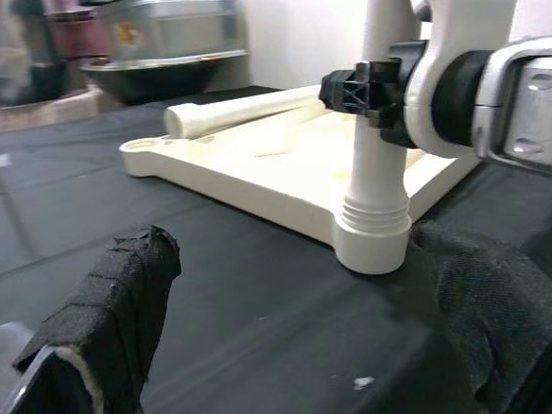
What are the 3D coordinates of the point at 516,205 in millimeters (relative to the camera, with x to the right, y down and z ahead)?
(233, -1, 367)

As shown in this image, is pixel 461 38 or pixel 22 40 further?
pixel 22 40

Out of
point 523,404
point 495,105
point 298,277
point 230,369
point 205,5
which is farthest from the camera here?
point 205,5

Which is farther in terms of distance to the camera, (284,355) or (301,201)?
(301,201)

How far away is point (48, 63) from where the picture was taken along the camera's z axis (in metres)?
0.94

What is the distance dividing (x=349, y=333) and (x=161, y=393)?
0.11 meters

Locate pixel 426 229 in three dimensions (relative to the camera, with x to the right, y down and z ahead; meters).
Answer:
(0.041, 0.006, 0.103)

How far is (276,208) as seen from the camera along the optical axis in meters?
0.34

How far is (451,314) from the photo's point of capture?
3.39 inches

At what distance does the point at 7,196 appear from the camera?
0.47 meters

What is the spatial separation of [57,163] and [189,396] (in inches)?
19.67

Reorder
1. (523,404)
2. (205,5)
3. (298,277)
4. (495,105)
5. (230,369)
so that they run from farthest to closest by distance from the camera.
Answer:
(205,5)
(298,277)
(230,369)
(495,105)
(523,404)

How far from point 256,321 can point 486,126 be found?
167 millimetres

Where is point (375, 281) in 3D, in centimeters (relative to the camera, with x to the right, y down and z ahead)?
(7.0, 5.3, 26.8)

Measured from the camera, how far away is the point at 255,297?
0.26 m

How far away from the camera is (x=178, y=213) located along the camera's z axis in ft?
1.27

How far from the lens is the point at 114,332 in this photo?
0.213ft

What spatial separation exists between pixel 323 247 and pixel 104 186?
0.30 metres

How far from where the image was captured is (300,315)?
9.51 inches

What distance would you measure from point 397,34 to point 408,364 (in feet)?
0.58

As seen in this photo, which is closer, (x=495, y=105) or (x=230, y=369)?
(x=495, y=105)

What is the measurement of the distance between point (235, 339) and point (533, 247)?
248 millimetres

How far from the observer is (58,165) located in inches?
21.75
